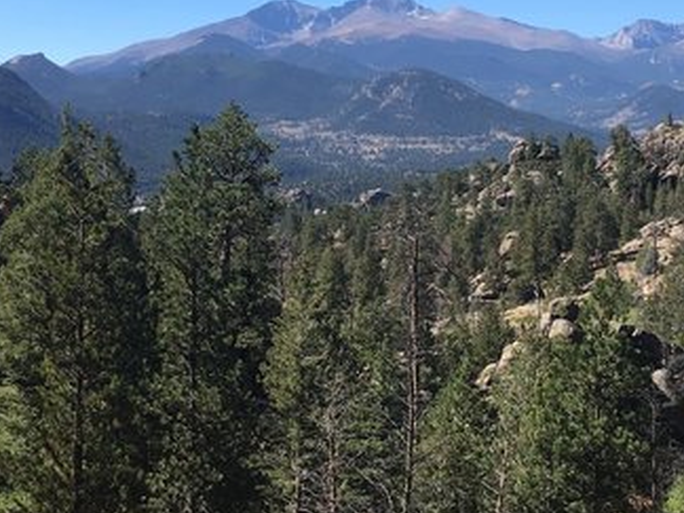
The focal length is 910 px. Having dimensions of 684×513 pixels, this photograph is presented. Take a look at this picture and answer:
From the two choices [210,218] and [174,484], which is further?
[210,218]

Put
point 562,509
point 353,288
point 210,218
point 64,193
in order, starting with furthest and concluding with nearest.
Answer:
point 353,288, point 210,218, point 562,509, point 64,193

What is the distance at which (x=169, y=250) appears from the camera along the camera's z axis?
29305mm

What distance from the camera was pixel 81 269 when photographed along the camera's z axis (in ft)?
71.0

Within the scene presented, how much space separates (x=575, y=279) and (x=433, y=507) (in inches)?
2245

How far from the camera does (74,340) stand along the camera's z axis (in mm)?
22007

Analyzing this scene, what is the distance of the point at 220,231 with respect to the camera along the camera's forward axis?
30.8 m

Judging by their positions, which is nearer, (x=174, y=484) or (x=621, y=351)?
(x=174, y=484)

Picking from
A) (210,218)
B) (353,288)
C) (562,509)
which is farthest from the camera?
(353,288)

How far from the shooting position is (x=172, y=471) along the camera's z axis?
2208 centimetres

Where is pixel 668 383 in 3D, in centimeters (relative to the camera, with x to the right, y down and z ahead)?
(1629, 631, 4471)

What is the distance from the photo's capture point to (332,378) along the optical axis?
2675 cm

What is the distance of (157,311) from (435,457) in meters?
12.6

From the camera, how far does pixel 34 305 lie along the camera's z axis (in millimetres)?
21942

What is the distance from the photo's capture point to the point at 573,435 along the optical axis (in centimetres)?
2603

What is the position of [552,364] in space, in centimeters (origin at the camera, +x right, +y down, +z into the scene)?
(745, 377, 3201)

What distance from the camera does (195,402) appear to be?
22.4m

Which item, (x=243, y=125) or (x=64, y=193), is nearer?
(x=64, y=193)

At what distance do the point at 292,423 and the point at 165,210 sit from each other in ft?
28.3

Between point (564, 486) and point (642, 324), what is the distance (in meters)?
40.2

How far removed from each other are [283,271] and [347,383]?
39.2 meters

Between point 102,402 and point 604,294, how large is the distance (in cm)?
1739

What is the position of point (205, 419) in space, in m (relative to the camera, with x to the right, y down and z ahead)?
(-3.09, 3.74, 22.39)
